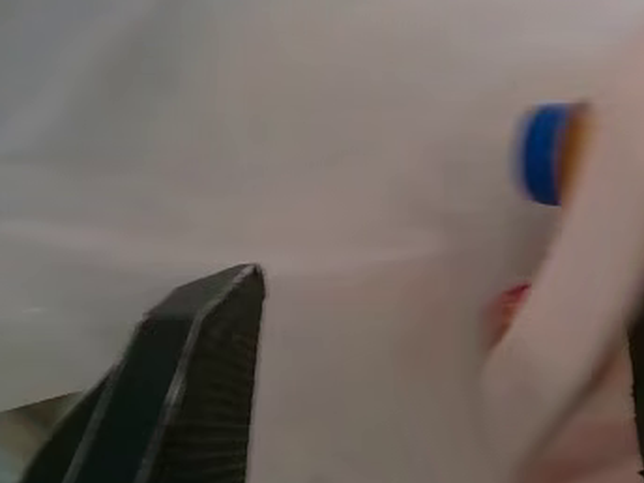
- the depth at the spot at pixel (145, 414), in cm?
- 7 cm
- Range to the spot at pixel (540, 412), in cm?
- 10 cm
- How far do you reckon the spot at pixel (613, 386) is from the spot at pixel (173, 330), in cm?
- 6 cm
